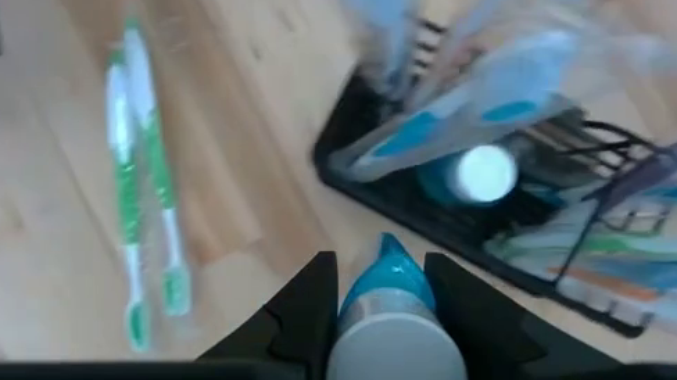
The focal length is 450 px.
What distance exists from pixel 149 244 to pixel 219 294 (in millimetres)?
54

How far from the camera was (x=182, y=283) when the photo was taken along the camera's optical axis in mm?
272

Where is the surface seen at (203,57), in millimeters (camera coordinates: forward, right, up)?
(284, -85, 83)

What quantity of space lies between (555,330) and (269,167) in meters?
0.230

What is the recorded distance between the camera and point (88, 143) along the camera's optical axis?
283 millimetres

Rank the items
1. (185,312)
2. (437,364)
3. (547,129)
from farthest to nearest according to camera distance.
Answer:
1. (185,312)
2. (547,129)
3. (437,364)

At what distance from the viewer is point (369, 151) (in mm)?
218

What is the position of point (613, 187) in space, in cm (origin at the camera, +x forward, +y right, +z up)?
(18.3, 11.2, 0.1)

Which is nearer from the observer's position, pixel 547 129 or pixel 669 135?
pixel 547 129

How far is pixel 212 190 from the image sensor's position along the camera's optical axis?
282mm

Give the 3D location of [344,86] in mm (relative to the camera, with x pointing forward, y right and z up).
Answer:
(280, 4, 64)

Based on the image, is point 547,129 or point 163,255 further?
point 163,255

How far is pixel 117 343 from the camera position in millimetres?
281

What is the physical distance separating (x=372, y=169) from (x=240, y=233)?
0.107 metres

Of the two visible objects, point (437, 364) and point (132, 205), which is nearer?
point (437, 364)

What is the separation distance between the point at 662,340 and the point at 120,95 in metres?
0.369

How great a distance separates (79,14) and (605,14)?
332 millimetres

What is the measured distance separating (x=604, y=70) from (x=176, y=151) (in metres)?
0.273

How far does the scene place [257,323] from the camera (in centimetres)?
7.0

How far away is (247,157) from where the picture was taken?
11.12 inches

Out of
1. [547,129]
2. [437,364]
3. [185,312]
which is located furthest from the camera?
[185,312]

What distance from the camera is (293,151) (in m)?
0.282

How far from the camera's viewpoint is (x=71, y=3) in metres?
0.285
